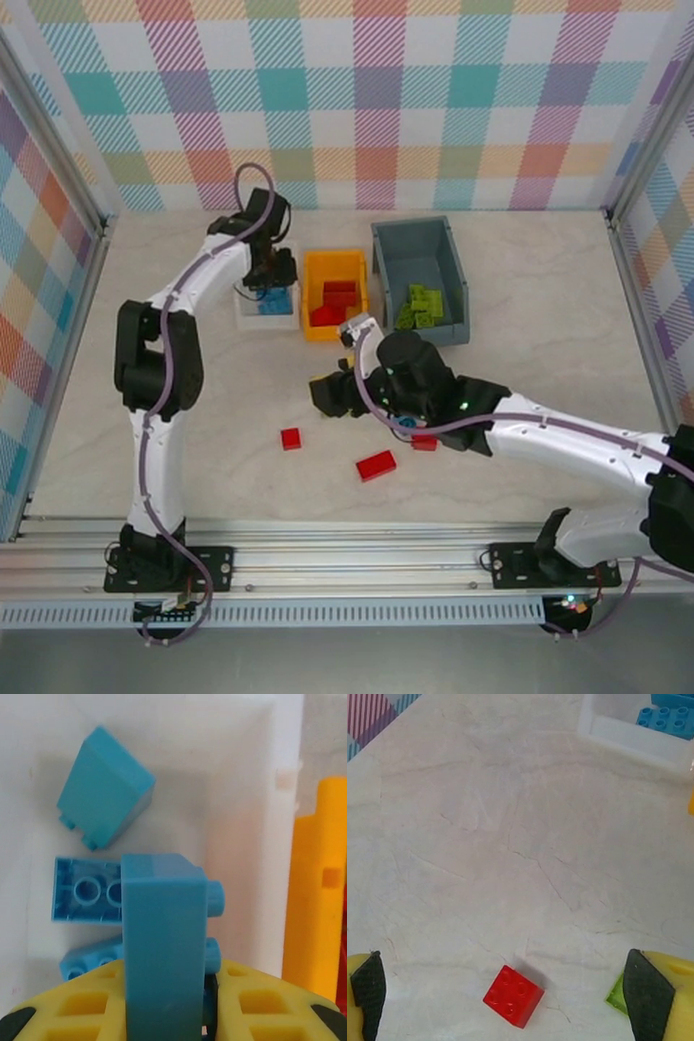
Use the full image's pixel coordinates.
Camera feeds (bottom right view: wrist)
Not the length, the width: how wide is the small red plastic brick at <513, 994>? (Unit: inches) 1.4in
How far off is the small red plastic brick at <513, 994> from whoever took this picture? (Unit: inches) 10.7in
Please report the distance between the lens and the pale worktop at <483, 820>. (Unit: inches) 15.7in
